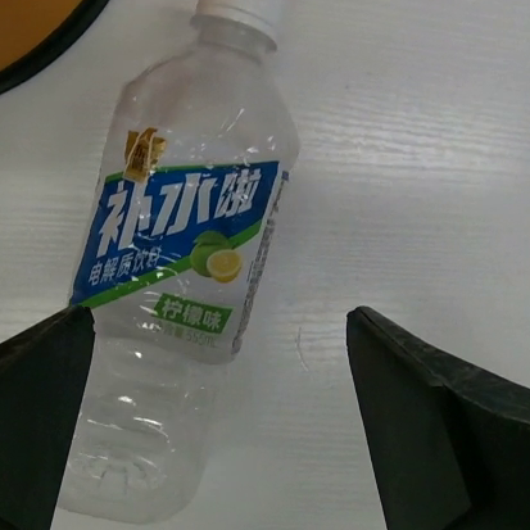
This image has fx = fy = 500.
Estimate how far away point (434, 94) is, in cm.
22.4
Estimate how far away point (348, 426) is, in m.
0.249
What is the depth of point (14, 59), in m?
0.191
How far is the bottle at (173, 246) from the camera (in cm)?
16.9
